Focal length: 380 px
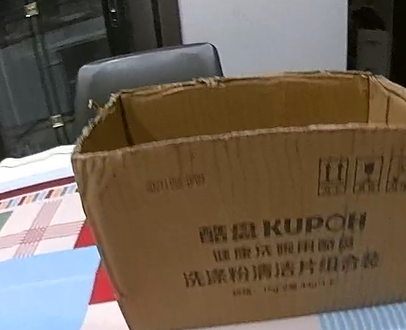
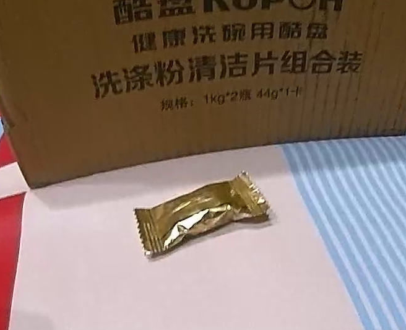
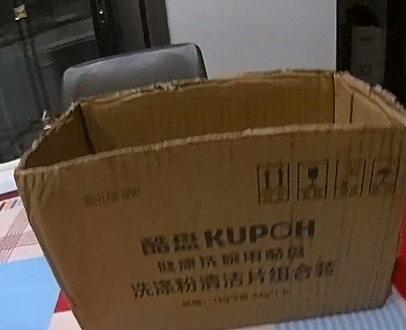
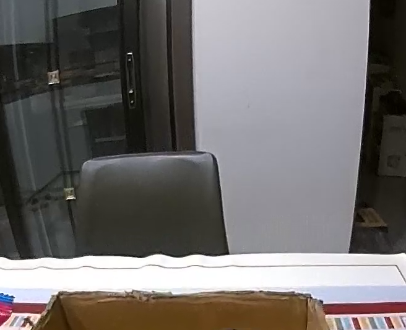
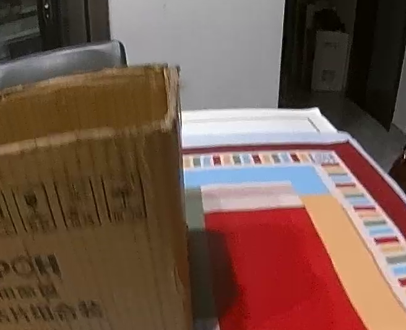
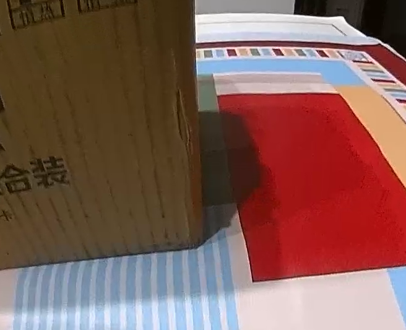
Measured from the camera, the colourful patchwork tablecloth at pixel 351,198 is 7.6 inches away.
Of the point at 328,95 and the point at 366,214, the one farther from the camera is the point at 328,95.
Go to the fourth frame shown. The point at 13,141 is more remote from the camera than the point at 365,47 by 15.1 inches.
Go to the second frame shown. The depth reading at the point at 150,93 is 7.3 inches.
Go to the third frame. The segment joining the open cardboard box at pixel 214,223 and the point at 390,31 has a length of 137.8 inches.
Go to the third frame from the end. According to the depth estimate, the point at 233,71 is 51.5 inches from the camera.
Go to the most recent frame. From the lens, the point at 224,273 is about 6.2 inches away.
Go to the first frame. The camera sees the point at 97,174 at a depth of 8.3 inches.
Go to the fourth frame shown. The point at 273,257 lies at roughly 25.5 inches from the camera.
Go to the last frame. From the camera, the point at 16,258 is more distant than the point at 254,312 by 0.9 inches.
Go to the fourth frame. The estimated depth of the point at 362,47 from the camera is 48.4 inches.
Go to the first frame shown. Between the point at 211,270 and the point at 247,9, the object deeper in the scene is the point at 247,9.
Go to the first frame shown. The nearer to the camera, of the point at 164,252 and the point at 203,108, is the point at 164,252.
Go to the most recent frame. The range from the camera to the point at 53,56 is 4.4 inches.
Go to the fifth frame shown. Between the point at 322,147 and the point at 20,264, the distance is 17.0 inches.
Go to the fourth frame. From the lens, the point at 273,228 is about 57.2 inches away.
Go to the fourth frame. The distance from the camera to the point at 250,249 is 58.5 inches.
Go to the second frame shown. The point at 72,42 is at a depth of 6.4 inches.
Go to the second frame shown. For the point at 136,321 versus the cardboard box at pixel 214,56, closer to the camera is the point at 136,321.
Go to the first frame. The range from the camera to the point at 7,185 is 24.3 inches.
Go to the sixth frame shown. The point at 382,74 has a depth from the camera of 14.2 inches.
